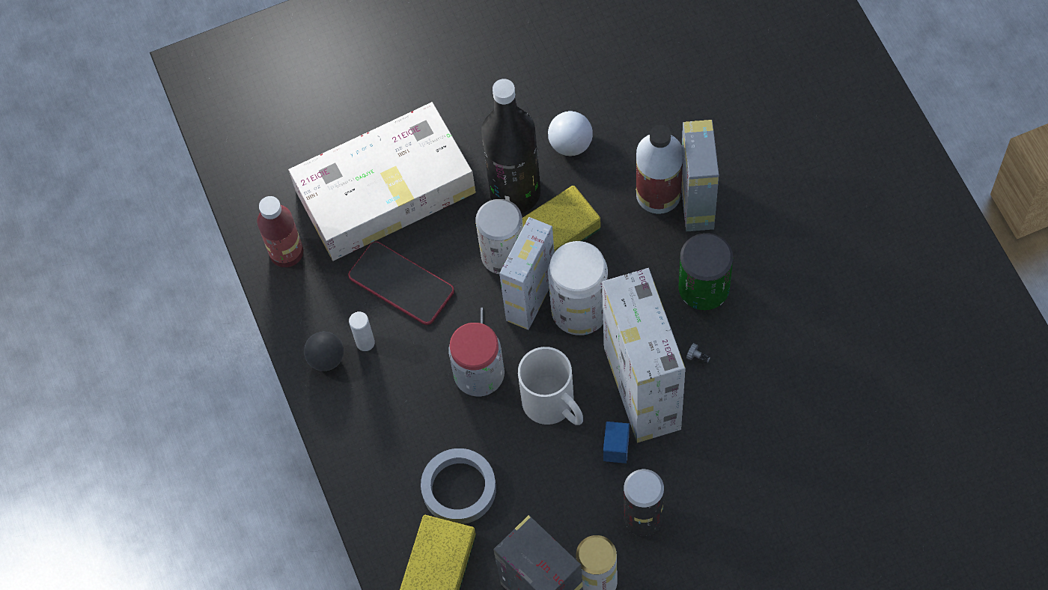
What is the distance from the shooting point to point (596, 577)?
2558mm

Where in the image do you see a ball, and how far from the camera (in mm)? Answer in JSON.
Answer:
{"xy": [323, 351], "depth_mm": 2777}

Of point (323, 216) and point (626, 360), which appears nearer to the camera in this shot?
point (626, 360)

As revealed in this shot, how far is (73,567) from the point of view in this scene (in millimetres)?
3565

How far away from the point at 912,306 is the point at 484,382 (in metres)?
0.63

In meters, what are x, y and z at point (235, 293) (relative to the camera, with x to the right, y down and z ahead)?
(-0.556, -0.002, 3.778)

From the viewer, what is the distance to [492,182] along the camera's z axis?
9.346 feet

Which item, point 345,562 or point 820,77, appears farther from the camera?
point 345,562

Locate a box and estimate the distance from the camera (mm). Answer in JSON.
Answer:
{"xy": [643, 355], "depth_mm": 2562}

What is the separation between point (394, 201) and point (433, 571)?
0.55m

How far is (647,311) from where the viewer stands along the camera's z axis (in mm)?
2588

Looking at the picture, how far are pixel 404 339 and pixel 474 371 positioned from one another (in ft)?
0.56

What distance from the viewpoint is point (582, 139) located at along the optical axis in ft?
9.52

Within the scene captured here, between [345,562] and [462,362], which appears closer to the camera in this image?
[462,362]

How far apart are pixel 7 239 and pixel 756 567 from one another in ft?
6.05

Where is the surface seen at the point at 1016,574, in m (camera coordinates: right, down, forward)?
(0.665, 0.378, 2.650)

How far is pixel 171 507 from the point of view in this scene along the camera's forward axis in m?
3.60

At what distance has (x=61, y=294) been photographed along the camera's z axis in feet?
12.45

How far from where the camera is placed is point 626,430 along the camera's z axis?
271.5 centimetres
